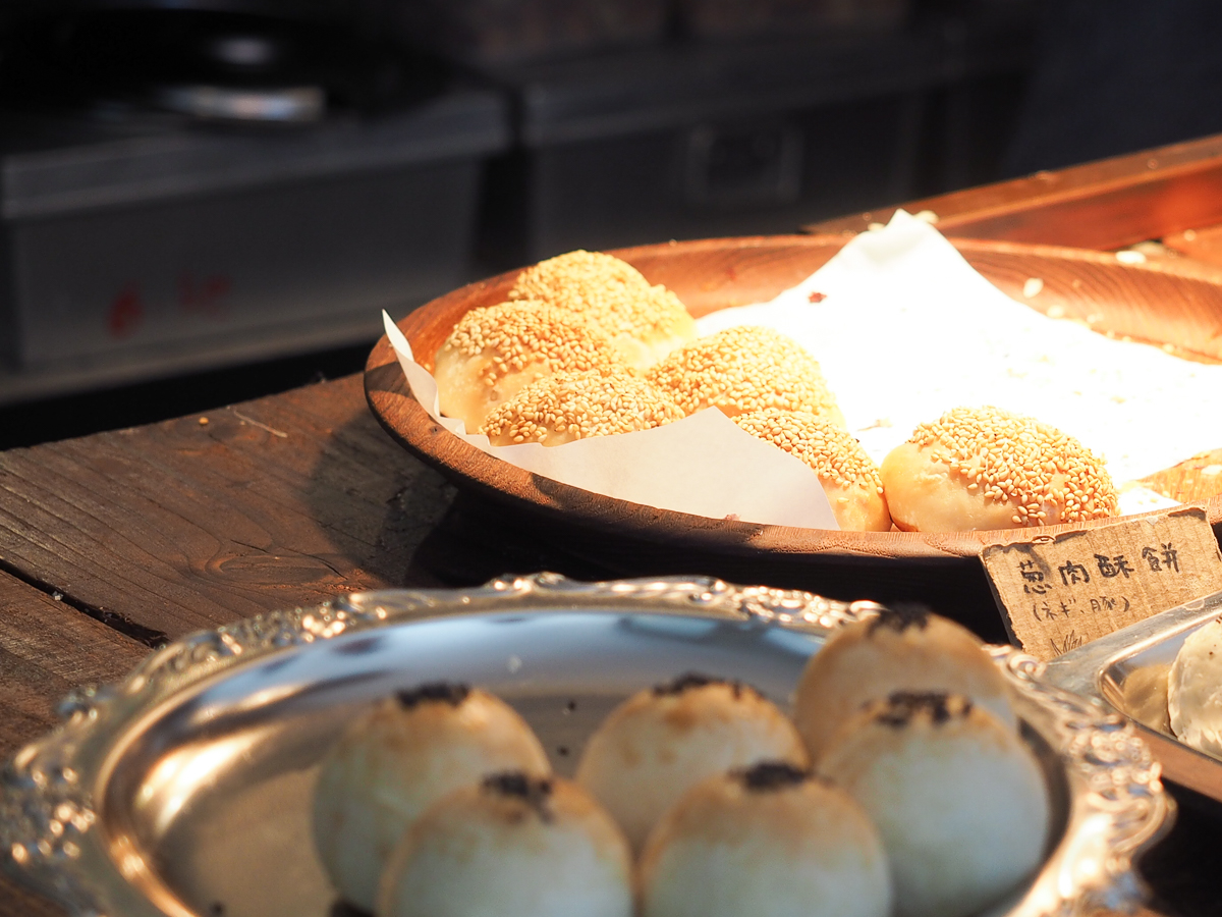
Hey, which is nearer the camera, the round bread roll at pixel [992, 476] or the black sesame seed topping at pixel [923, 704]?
The black sesame seed topping
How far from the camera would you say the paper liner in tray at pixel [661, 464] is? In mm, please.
Roughly 757 mm
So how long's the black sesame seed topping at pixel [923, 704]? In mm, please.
Roughly 24 mm
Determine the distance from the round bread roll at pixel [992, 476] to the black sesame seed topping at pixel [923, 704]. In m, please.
Roughly 0.264 m
